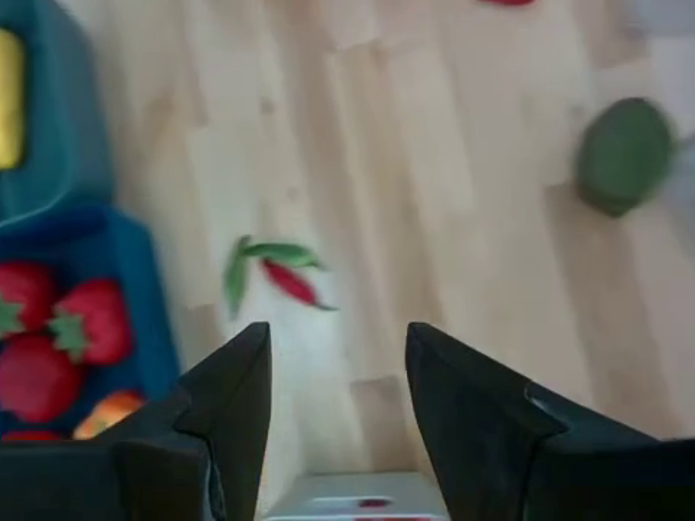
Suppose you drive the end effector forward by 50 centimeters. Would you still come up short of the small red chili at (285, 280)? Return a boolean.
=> False
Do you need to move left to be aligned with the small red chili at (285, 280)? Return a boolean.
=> True
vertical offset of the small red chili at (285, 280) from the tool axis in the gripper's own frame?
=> 8.2 centimeters down
